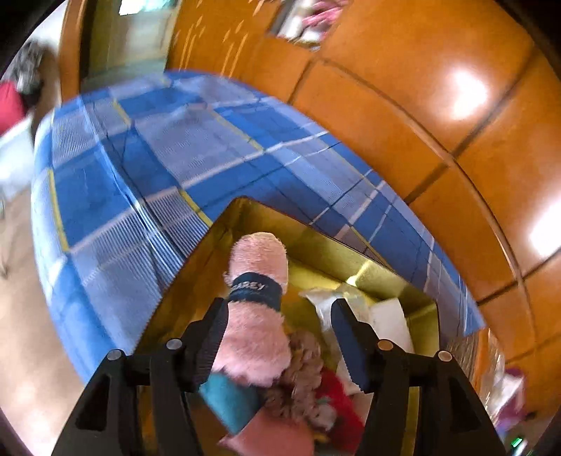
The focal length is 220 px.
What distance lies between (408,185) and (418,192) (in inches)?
1.13

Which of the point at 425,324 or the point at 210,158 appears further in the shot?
the point at 210,158

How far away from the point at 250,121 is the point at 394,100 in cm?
31.2

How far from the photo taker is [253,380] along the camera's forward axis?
0.124 meters

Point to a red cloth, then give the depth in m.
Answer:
(336, 396), 0.132 m

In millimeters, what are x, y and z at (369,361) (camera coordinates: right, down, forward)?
(34, 44, 68)

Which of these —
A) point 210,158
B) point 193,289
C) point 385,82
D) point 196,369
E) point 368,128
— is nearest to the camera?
point 196,369

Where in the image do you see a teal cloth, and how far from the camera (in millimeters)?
(229, 400), 109 millimeters

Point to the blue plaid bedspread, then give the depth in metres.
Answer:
(140, 182), 0.211 metres

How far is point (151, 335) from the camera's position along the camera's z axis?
0.115 m

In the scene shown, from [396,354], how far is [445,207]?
0.478 meters

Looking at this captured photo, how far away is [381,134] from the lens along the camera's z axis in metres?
0.399

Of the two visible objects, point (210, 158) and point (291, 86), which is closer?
point (210, 158)

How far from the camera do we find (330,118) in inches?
17.78

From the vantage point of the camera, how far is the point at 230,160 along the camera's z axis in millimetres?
289

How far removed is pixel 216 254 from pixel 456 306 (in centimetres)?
46.3

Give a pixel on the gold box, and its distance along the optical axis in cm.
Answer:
(338, 255), 21.6 cm

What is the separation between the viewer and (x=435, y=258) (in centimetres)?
36.6

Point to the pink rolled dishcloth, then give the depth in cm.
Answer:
[257, 309], 14.6 cm

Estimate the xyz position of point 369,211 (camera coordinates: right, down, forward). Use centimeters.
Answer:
(15.6, -5.7, 34.2)

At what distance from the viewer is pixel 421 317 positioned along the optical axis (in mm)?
231

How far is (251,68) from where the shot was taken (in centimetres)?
48.6
